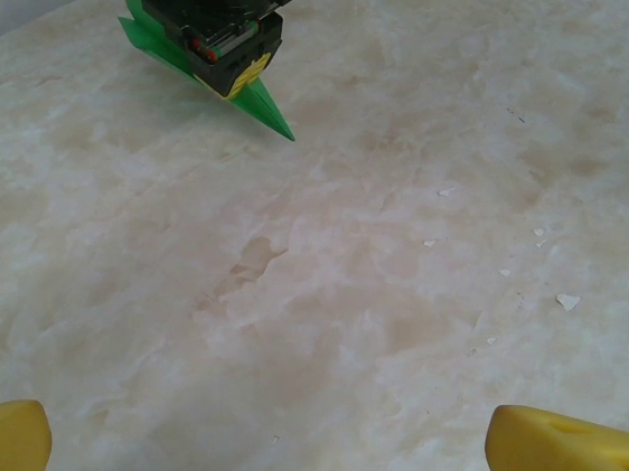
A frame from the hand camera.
<question>left or right for the green paper at [144, 31]</question>
<answer>The answer is left.</answer>
<question>how far ahead along the gripper direction is the green paper at [144, 31]</question>
<answer>Close to 330 mm.</answer>
<question>Does the robot need to move its hand up or down, as its camera sees things, to point at the green paper at [144, 31]?</question>
<answer>Move the hand up.</answer>
